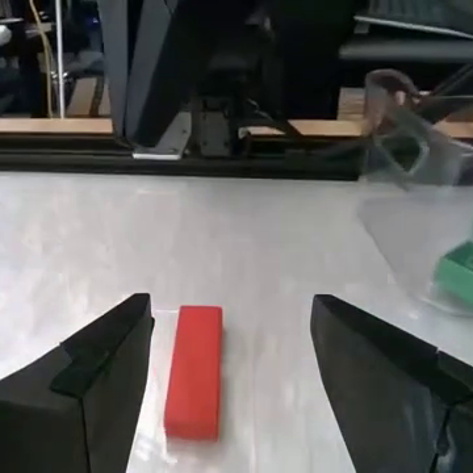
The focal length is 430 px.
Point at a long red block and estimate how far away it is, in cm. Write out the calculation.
Location: (193, 371)
Edges: (170, 371), (221, 373)
Apparent size = √((221 - 170)² + (373 - 371)²) = 51 px
Actual size ≈ 2.6 cm
Depth = focal length · actual size / apparent size = 430 · 2.6 / 51 = 21.9 cm
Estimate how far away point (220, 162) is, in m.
0.423
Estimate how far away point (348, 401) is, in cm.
8.2
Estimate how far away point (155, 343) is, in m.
0.251
